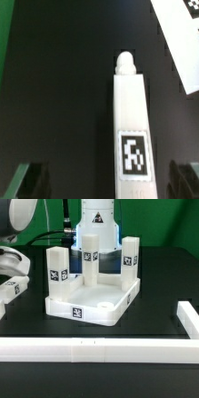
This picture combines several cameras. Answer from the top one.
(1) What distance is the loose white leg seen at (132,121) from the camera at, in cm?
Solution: That's 13.2 centimetres.
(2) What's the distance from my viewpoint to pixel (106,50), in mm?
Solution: I'd say 208 millimetres.
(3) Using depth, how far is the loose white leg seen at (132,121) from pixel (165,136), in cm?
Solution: Roughly 5.2 centimetres.
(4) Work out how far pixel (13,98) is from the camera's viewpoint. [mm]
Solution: About 187 millimetres.
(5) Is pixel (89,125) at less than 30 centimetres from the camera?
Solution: Yes.
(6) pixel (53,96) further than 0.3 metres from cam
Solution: No.
